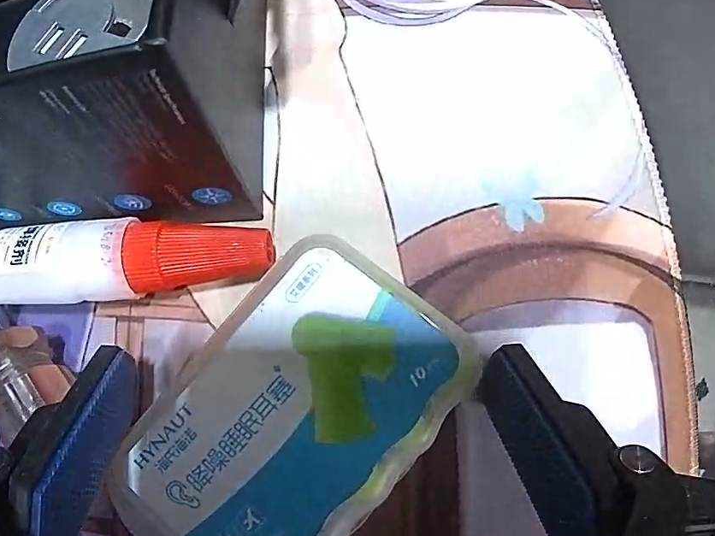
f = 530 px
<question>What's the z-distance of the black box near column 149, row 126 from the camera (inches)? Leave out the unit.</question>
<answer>3.7</answer>
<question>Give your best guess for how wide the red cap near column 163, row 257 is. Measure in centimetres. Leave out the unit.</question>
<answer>1.4</answer>
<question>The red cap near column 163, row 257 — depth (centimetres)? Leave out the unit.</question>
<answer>12.3</answer>
